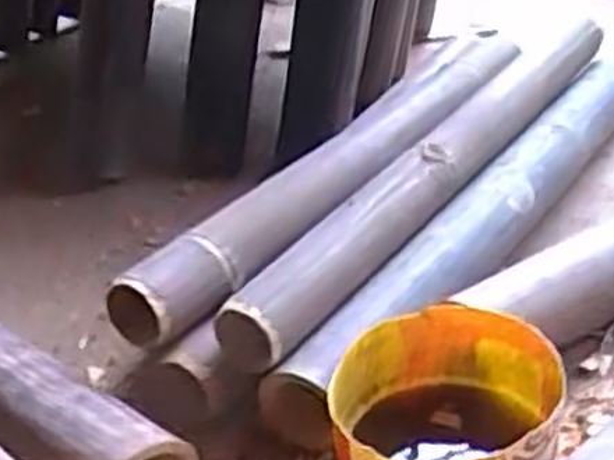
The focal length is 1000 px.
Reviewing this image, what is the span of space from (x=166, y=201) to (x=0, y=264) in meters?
0.179

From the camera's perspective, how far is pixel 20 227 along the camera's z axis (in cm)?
106.3

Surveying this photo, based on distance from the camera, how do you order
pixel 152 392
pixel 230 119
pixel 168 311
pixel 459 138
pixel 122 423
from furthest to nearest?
pixel 230 119, pixel 459 138, pixel 152 392, pixel 168 311, pixel 122 423

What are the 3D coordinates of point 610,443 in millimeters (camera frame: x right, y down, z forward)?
(184, 130, 604)

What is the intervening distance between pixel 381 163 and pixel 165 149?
53.1cm

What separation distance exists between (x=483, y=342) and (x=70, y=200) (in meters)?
0.538

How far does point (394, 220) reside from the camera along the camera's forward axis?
32.25 inches

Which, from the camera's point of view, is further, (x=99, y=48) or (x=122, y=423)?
(x=99, y=48)

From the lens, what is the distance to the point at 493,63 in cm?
102.2

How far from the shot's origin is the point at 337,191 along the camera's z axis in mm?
823

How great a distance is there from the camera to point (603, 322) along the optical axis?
0.792 m

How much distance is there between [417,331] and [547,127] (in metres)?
0.322

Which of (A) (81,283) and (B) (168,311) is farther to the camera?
(A) (81,283)

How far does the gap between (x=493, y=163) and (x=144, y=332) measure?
355 mm

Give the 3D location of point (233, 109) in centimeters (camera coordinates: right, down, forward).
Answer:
(-9.2, -15.2, 126.4)

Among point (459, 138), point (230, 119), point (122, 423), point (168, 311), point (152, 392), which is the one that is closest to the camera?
point (122, 423)

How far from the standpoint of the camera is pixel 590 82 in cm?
105.7

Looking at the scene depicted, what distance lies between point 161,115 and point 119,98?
66 mm

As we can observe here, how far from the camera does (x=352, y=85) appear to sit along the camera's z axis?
1.318 meters

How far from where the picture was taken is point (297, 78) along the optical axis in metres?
1.342

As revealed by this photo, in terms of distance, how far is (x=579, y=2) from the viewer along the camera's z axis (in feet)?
4.507

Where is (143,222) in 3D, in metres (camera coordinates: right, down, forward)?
(-0.162, -0.008, 0.989)

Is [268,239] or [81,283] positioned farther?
[81,283]
